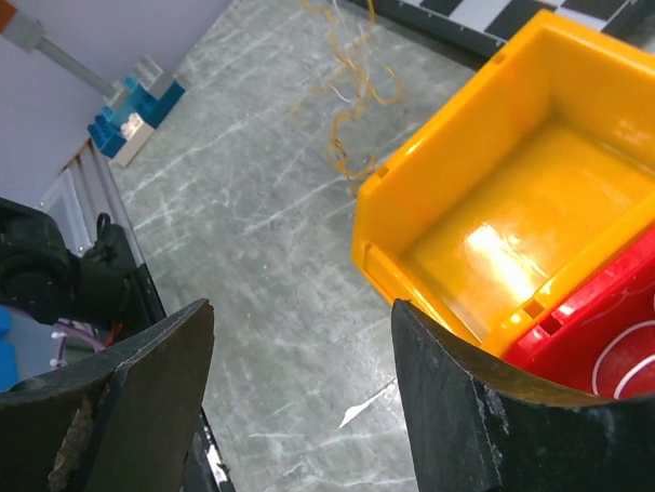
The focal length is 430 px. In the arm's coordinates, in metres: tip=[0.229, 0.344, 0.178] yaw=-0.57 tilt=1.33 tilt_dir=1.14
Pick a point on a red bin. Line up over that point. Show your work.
Red bin: at (601, 324)
Where the gripper would land: (439, 371)
Gap right in the image ≈ 0.093 m
Gap up in the image ≈ 0.011 m
Image right, in the arm's axes = (cos(yaw), sin(yaw)) = (cos(-0.57), sin(-0.57)) = (0.842, -0.540)
Image up, in the arm's axes = (-sin(yaw), cos(yaw)) = (0.540, 0.842)
Move = gap right × image right + gap up × image up = 0.093 × (0.842, -0.540) + 0.011 × (0.540, 0.842) = (0.084, -0.041) m
Goal = tip + move = (0.229, 0.344) + (0.084, -0.041) = (0.313, 0.303) m
Length of the move = √(0.084² + (-0.041)²) = 0.093 m
Lined up before the move (within 0.02 m)? 0.093 ≥ 0.02, so no
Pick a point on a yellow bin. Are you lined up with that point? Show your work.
Yellow bin: at (439, 141)
Where the gripper would land: (439, 371)
Gap right in the image ≈ 0.036 m
Gap up in the image ≈ 0.119 m
Image right, in the arm's axes = (cos(yaw), sin(yaw)) = (cos(-0.57), sin(-0.57)) = (0.842, -0.540)
Image up, in the arm's axes = (-sin(yaw), cos(yaw)) = (0.540, 0.842)
Move = gap right × image right + gap up × image up = 0.036 × (0.842, -0.540) + 0.119 × (0.540, 0.842) = (0.095, 0.081) m
Goal = tip + move = (0.229, 0.344) + (0.095, 0.081) = (0.324, 0.425) m
Length of the move = √(0.095² + 0.081²) = 0.125 m
Lined up (within 0.02 m)? 0.125 ≥ 0.02, so no
